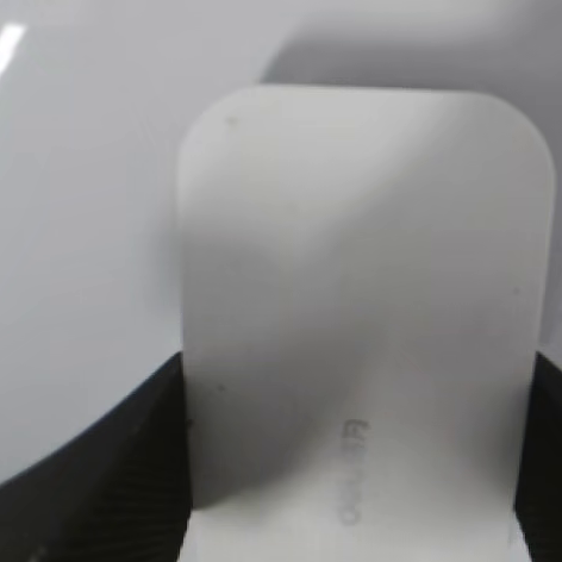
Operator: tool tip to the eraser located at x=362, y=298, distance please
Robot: 1.2 inches
